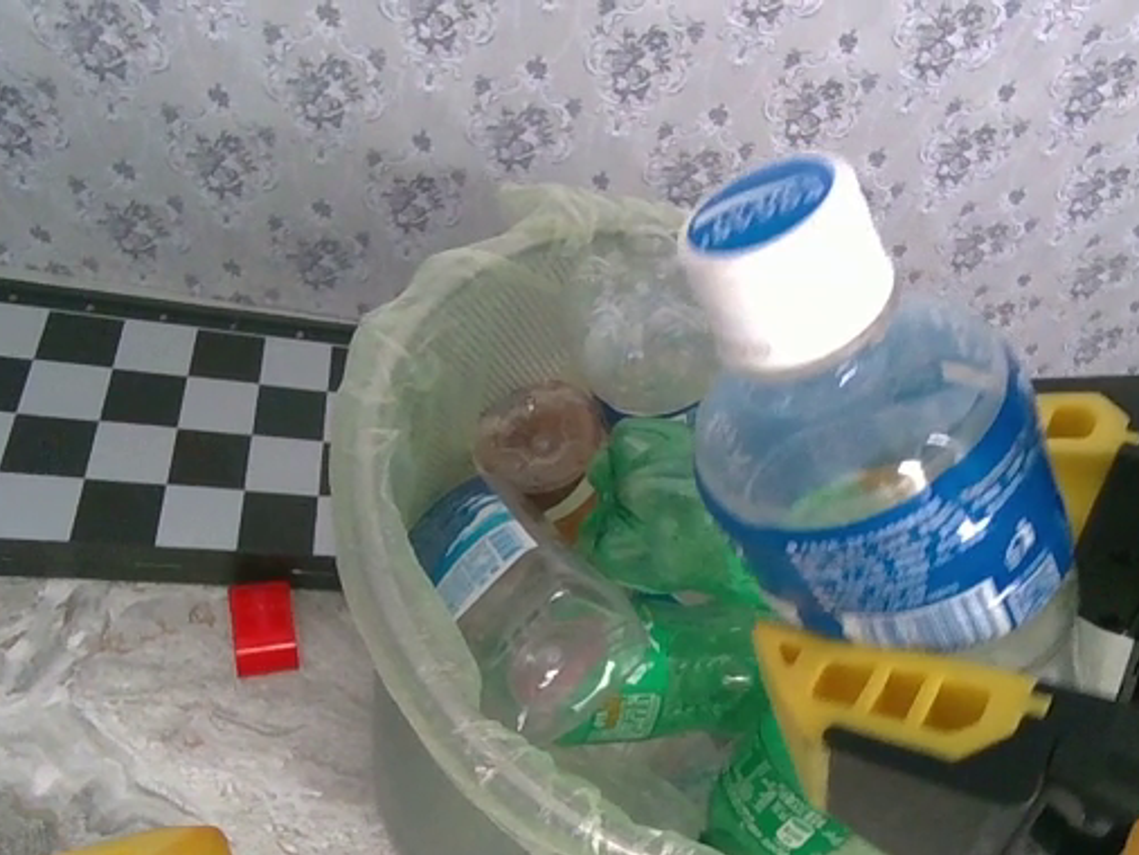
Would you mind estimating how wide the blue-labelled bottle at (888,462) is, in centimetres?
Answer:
Around 6.1 cm.
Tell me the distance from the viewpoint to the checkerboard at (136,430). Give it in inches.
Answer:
Around 19.6 in.
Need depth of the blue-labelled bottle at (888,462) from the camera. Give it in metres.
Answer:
Around 0.146 m.
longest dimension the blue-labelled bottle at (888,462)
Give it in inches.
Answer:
Around 3.5 in.
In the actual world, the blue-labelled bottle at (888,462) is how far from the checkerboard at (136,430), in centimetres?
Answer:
Around 48.8 cm.
